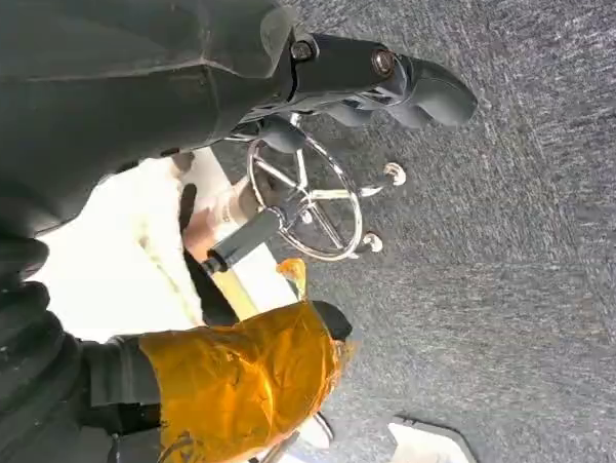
the point at column 326, row 257 camera depth: 986 mm.
deeper object, the point at column 589, row 232 vs the point at column 506, row 456: The point at column 506, row 456.
the point at column 282, row 214 camera depth: 961 mm.
distance from camera to the point at column 575, row 343: 758 mm.
point-to-point distance the point at column 282, row 214–the point at column 488, row 249: 426 mm.
farther target (the point at column 587, row 160, the point at column 488, row 249): The point at column 488, row 249.
the point at column 587, row 160 to the point at column 575, row 343 dist: 358 mm.
